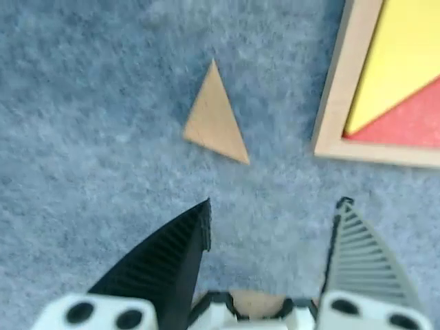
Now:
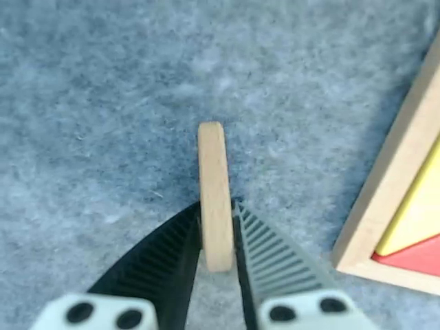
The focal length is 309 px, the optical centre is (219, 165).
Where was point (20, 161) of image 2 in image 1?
[41, 102]
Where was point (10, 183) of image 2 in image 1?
[37, 122]
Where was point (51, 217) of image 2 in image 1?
[75, 147]
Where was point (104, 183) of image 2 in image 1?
[110, 109]
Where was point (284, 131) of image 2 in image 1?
[250, 34]
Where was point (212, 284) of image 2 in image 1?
[216, 186]
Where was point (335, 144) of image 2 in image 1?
[297, 37]
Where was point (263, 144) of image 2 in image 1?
[234, 48]
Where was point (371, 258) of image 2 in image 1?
[342, 138]
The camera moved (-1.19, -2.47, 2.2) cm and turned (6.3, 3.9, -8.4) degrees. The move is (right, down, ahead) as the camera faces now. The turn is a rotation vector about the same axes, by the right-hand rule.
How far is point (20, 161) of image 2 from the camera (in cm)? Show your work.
Match in image 1: (41, 102)
Lens distortion: small
Corrected for the turn = (41, 102) rotated by (-6.3, -3.9, 8.4) degrees = (25, 108)
Disparity in y = 108 - 161 = -53 px
Pixels from centre = 108 - 165 = -57 px
Depth = (focal length × move down - pixels from centre × move ahead) / disparity = (309 × (-2.47) - (-57) × 2.2) / (-53) = (-763.23 - (-125.4)) / (-53) = -637.83 / (-53) = 12.0 cm
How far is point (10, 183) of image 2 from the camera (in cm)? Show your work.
Match in image 1: (37, 122)
Lens distortion: small
Corrected for the turn = (37, 122) rotated by (-6.3, -3.9, 8.4) degrees = (17, 127)
Disparity in y = 127 - 183 = -56 px
Pixels from centre = 127 - 165 = -38 px
Depth = (focal length × move down - pixels from centre × move ahead) / disparity = (309 × (-2.47) - (-38) × 2.2) / (-56) = (-763.23 - (-83.6)) / (-56) = -679.63 / (-56) = 12.1 cm
